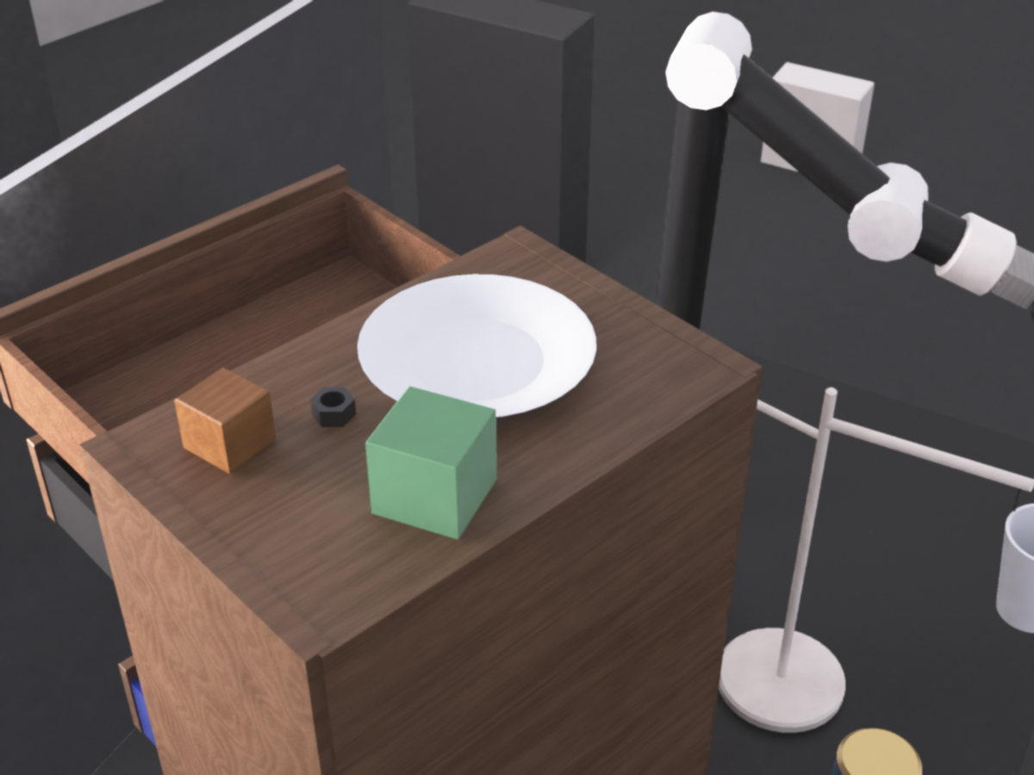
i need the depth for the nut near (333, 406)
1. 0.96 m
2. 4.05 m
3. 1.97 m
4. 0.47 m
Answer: 1
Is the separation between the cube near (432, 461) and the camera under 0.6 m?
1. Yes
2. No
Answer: 2
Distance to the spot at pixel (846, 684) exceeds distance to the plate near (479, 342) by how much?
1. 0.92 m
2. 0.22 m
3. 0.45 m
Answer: 3
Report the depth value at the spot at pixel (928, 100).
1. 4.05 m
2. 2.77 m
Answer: 1
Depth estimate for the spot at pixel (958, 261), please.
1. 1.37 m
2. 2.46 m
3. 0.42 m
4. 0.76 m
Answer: 1
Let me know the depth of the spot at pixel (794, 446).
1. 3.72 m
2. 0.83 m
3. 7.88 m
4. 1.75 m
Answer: 4
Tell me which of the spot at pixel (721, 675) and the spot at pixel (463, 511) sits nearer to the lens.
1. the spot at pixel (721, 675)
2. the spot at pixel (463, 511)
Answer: 2
